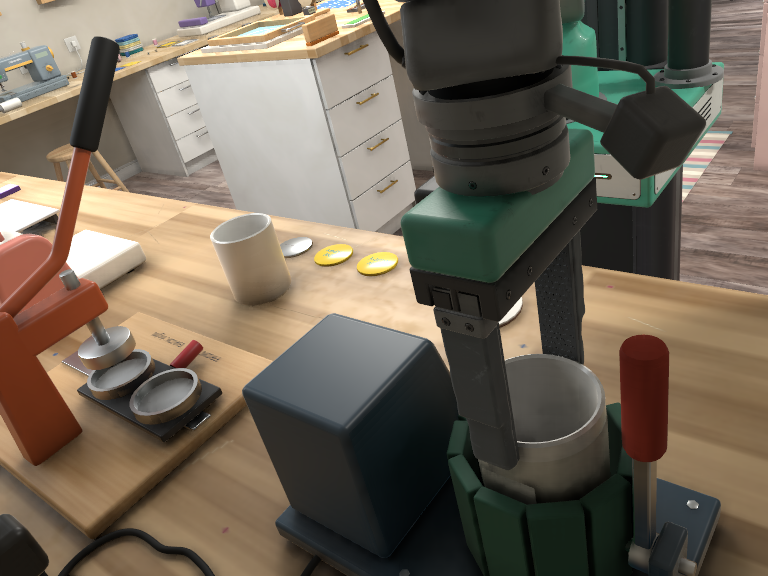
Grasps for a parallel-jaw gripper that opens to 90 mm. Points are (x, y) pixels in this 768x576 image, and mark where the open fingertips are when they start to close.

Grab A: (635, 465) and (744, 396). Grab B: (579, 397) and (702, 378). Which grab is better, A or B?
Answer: B

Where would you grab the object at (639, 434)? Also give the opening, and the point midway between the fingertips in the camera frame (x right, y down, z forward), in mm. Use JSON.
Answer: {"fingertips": [[597, 392], [693, 398]], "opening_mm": 44, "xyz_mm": [128, 53, 316]}

